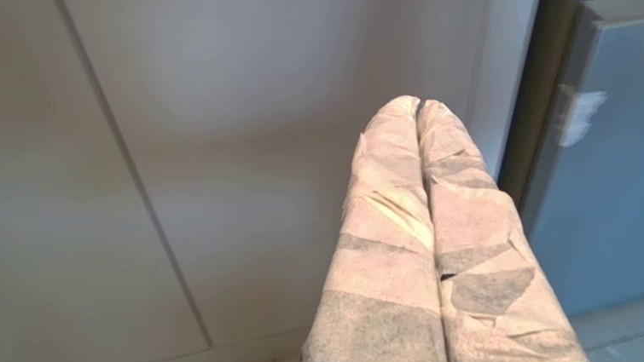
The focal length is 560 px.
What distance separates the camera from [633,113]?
0.75 meters

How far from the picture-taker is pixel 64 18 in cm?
56.2

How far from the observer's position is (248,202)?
83.2cm

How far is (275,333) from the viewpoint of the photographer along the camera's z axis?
115.5 cm

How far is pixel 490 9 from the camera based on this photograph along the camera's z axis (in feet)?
2.21

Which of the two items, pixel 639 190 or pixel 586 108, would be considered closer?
pixel 586 108

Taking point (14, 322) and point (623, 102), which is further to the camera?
point (14, 322)

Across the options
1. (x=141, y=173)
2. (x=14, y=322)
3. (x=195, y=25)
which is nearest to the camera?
(x=195, y=25)

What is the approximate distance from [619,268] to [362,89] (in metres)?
0.74

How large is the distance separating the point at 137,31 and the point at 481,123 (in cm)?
49.6

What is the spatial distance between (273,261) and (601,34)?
2.014ft

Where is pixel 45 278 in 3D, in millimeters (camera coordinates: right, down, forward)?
(-400, 141, 853)

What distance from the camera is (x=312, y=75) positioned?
686mm

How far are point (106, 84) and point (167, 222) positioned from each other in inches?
10.12

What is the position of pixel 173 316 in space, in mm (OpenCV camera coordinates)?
(-257, 235, 1014)

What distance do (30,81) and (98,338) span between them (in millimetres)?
561

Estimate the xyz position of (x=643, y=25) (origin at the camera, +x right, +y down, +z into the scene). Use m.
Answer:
(0.388, -0.187, 0.633)

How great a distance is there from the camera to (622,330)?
4.001 ft

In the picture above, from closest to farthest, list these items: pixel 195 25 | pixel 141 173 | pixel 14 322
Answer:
pixel 195 25 < pixel 141 173 < pixel 14 322

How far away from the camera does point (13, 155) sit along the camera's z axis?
674mm

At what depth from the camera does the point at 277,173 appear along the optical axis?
2.634 ft

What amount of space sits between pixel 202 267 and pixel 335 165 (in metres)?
0.29

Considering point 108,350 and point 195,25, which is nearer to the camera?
point 195,25
